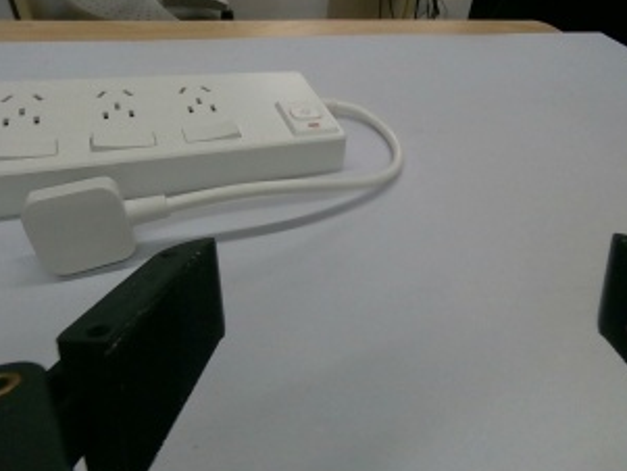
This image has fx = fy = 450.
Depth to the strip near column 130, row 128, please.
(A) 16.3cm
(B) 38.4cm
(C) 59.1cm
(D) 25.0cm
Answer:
D
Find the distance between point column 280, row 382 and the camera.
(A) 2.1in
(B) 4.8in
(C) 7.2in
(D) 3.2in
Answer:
C
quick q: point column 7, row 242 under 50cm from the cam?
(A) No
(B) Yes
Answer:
B
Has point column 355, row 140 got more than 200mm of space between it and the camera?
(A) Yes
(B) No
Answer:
A
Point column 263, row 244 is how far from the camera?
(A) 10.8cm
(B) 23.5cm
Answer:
B
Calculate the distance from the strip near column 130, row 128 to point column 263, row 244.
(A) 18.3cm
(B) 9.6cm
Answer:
B
